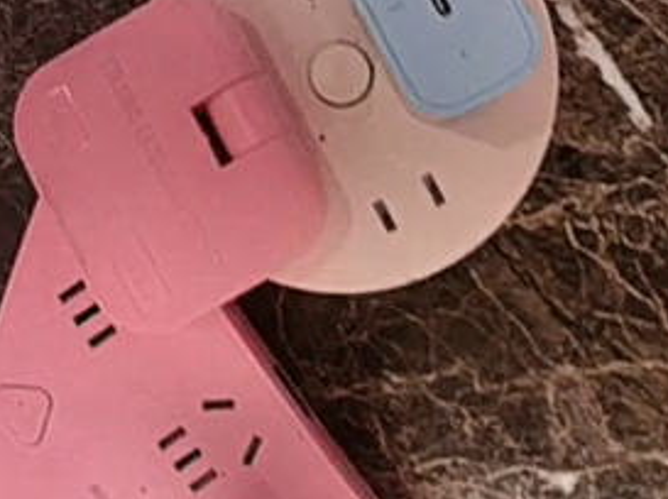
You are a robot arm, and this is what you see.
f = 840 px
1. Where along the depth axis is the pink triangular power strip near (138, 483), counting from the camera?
About 19.7 cm
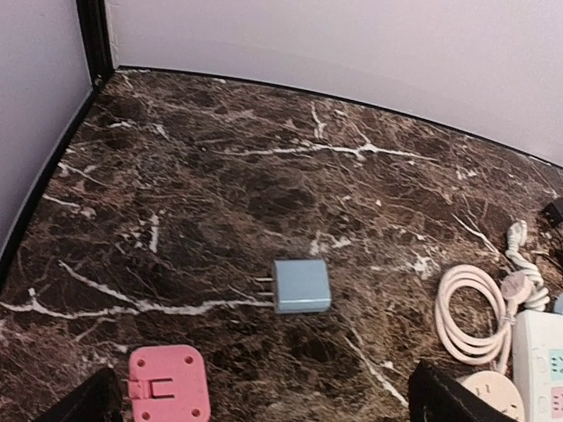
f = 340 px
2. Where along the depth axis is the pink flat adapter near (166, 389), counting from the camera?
About 21.1 cm
